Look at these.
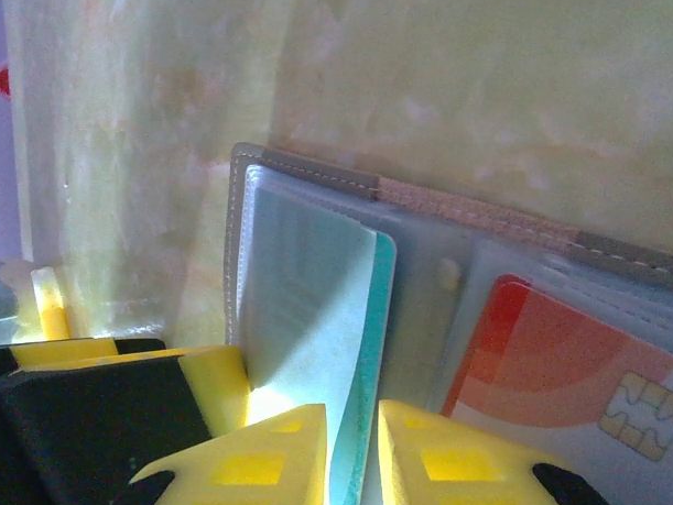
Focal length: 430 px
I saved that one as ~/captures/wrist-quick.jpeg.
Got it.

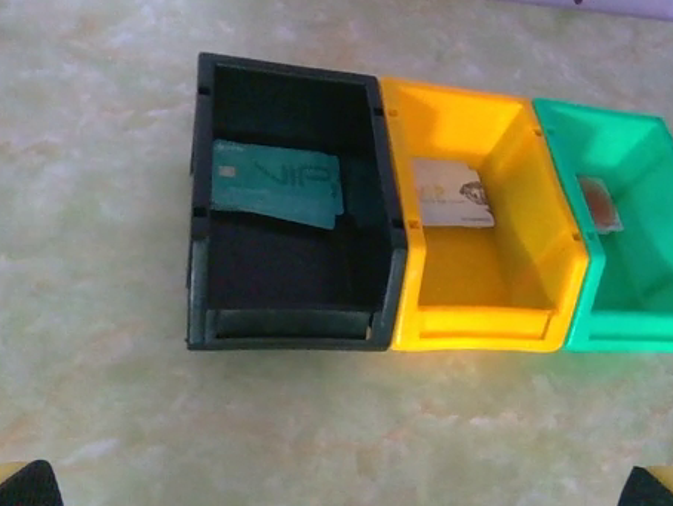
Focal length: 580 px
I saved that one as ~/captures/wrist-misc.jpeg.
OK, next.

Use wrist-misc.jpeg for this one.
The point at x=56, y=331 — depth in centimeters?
33.4 cm
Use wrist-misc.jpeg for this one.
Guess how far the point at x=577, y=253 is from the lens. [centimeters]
36.5 cm
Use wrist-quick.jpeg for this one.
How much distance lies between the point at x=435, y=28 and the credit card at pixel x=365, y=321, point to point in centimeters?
6.6 cm
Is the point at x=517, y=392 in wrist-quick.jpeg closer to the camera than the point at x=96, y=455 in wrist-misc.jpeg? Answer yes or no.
yes
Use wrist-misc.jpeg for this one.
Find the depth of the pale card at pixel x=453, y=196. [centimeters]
45.3 cm
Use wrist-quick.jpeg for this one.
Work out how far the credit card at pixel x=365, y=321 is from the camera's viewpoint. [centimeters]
9.9 cm
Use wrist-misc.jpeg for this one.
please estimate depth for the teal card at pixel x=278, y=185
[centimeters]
41.4 cm
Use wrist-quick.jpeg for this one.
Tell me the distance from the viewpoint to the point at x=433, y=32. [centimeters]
9.1 cm
